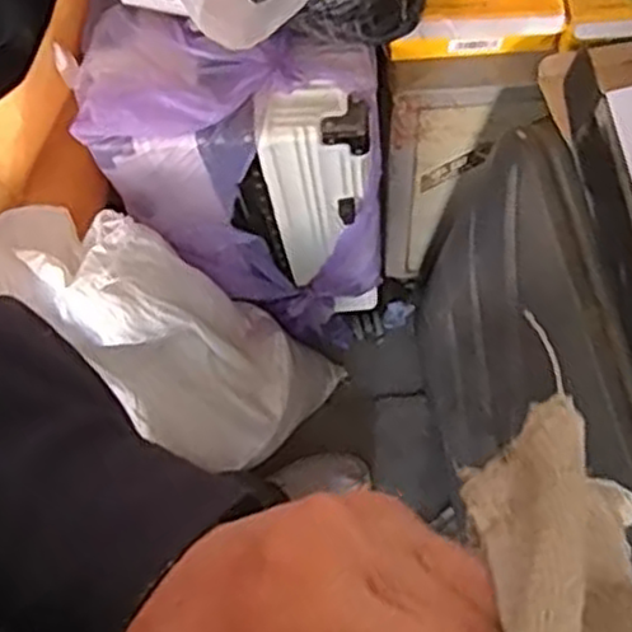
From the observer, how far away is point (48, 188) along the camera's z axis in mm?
876

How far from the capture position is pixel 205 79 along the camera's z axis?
0.760 meters

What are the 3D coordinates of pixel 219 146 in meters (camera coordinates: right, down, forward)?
(-0.086, -0.152, 0.775)

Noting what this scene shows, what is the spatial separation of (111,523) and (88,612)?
0.025 meters

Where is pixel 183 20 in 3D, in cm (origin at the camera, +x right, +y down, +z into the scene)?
(-11.9, -26.5, 76.9)

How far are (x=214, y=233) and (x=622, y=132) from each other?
44.5 centimetres

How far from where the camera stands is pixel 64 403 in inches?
11.88

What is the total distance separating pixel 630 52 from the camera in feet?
2.520

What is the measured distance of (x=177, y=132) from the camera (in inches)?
29.71

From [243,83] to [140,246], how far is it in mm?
174

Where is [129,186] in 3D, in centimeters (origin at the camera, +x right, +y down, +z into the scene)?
(-17.8, -12.5, 83.5)

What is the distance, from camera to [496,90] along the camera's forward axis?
80.9cm

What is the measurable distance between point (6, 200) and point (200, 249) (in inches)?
8.80

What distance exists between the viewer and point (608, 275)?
2.330 ft

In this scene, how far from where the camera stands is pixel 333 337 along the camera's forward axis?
1303mm

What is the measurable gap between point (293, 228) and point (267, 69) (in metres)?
0.227

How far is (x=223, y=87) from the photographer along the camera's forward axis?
0.759m

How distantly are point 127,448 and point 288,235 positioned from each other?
673mm
